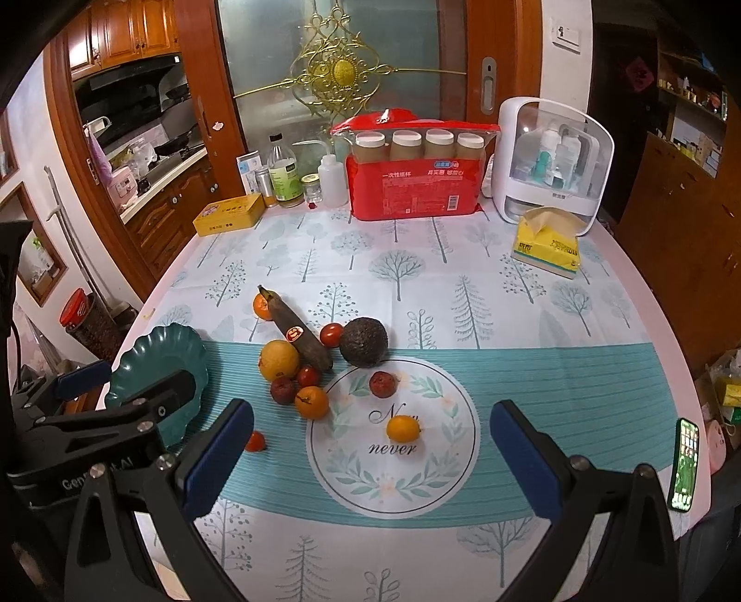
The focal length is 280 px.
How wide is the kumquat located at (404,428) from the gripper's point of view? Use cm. 3.8 cm
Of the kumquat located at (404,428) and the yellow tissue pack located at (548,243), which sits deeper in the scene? The yellow tissue pack
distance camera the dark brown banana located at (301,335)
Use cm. 36.5 cm
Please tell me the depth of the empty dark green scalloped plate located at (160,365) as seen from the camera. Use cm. 37.2 cm
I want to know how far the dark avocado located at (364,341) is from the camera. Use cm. 32.8 cm
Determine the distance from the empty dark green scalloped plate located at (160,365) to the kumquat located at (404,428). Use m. 0.401 m
